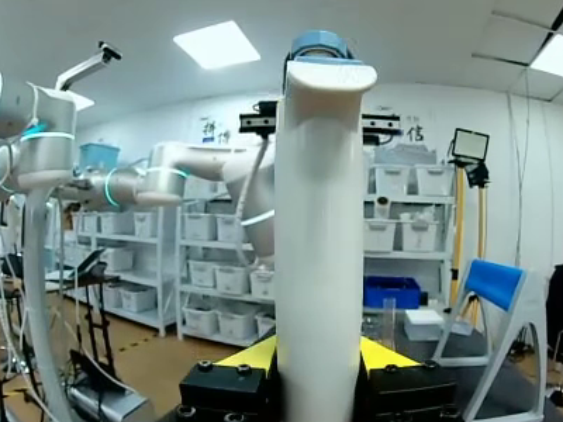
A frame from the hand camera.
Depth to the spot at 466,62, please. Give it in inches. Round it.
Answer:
80 in
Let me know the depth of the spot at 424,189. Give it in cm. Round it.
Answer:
203 cm
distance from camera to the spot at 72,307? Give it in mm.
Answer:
2963 mm
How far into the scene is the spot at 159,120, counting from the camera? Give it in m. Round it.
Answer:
3.55 m
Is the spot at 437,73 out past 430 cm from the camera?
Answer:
No
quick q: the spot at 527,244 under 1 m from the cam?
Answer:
No
